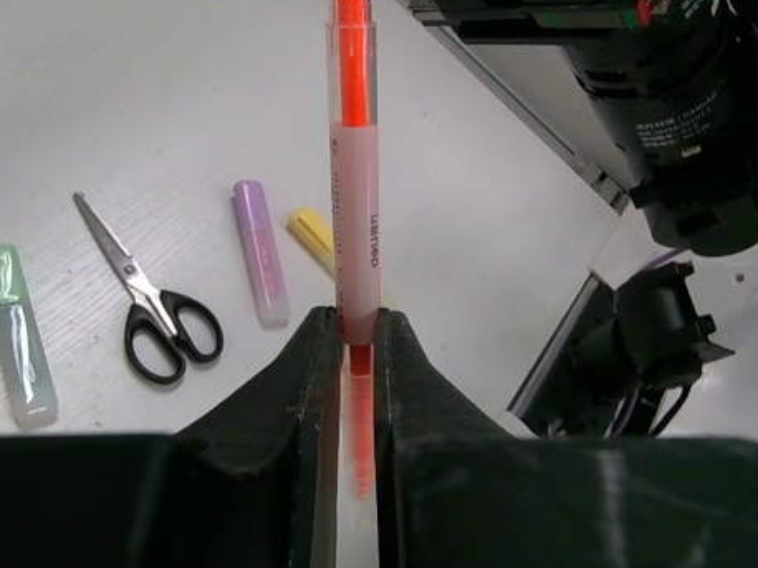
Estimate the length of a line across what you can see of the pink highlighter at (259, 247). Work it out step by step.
Real span ≈ 11.7 cm
Endpoints: (245, 181), (277, 325)
Span in the image = √((277 - 245)² + (325 - 181)²) = 148 px
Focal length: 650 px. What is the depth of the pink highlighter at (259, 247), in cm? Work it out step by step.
Depth = focal length · real span / span in the image = 650 · 11.7 / 148 = 51.4 cm
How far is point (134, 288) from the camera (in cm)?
44.8
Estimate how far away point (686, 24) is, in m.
0.20
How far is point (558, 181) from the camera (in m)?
0.72
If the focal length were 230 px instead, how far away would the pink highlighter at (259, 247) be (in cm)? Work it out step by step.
Depth = focal length · real span / span in the image = 230 · 11.7 / 148 = 18.2 cm
